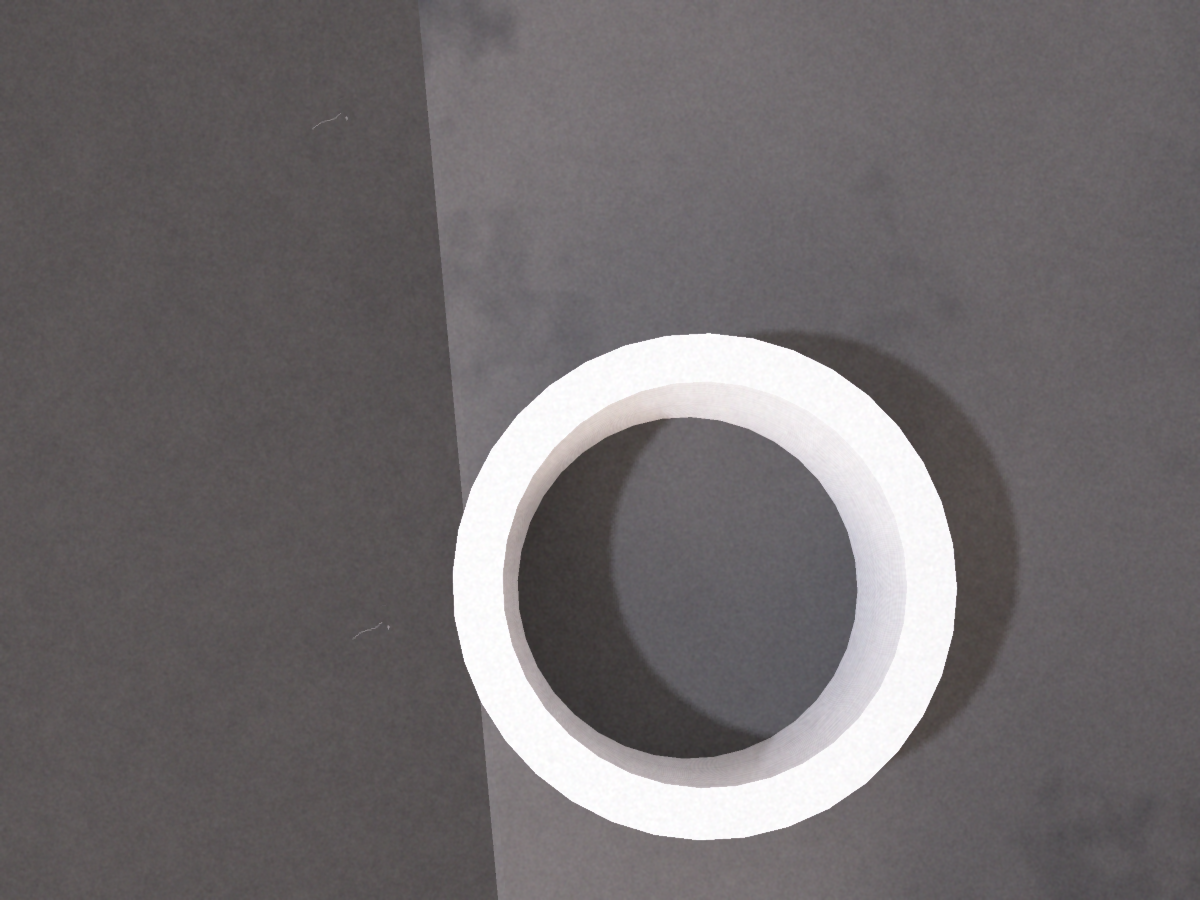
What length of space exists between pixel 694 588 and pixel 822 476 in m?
0.04

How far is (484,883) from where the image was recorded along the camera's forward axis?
2.925 feet

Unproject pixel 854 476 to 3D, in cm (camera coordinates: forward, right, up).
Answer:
(26.6, 5.1, -0.5)

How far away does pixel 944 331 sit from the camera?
0.30m

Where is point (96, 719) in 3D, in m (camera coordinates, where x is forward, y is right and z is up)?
(0.904, -0.343, -0.184)

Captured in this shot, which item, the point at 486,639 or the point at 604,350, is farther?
the point at 604,350

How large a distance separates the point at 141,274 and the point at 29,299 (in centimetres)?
8.1

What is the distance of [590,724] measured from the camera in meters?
0.29

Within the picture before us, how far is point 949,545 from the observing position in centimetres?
24.9

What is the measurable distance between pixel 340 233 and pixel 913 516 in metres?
0.75

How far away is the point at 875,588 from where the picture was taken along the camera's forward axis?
0.28 metres

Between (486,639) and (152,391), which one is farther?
(152,391)

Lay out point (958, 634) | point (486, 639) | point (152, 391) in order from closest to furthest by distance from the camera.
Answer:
point (486, 639) < point (958, 634) < point (152, 391)

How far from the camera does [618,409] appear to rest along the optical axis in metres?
0.27

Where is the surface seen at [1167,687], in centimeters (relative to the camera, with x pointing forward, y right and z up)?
(29.4, 12.6, -5.3)

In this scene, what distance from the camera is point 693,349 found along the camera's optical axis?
9.99 inches

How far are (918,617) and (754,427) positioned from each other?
6.5 centimetres

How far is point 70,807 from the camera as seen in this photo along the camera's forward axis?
0.90 meters

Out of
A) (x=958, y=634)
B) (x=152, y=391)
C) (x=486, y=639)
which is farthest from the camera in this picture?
(x=152, y=391)

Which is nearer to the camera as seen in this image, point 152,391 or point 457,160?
point 457,160

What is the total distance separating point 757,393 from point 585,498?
58 millimetres

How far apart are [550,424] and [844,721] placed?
3.14 inches

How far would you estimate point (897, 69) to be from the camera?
31.0 cm
